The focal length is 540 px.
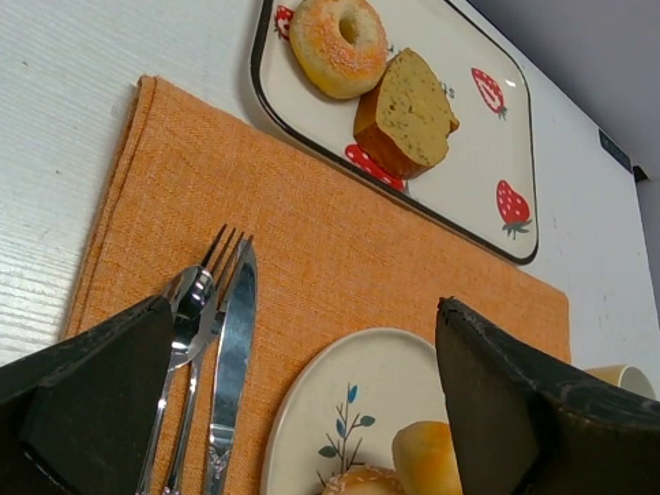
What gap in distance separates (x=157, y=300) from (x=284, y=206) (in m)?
0.22

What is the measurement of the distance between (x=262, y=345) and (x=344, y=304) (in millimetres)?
73

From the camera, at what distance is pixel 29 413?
2.95 inches

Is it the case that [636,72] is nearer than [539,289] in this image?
No

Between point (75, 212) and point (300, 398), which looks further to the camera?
point (300, 398)

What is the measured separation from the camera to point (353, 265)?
15.05 inches

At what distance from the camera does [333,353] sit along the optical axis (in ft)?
1.13

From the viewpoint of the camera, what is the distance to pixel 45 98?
0.913 ft

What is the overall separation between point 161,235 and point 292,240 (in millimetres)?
91

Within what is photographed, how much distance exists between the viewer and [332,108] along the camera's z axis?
1.381 ft

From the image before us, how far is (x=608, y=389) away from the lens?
0.09 m

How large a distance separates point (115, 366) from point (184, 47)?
29.1cm

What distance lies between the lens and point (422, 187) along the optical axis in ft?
1.56

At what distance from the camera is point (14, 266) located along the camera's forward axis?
0.812 ft

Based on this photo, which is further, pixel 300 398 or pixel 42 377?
pixel 300 398

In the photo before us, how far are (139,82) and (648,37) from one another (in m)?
0.66

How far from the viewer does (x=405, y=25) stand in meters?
0.52

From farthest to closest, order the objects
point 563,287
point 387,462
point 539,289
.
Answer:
point 563,287, point 539,289, point 387,462

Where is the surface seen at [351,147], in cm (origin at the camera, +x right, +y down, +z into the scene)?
(1.7, -7.9, 42.4)

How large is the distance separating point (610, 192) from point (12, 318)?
0.78m

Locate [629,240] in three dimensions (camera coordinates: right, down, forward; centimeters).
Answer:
(43.3, -1.0, 77.7)

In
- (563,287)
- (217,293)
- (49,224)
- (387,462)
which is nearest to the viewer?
(49,224)

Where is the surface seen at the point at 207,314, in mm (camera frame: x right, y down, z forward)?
(-64, 35, 280)
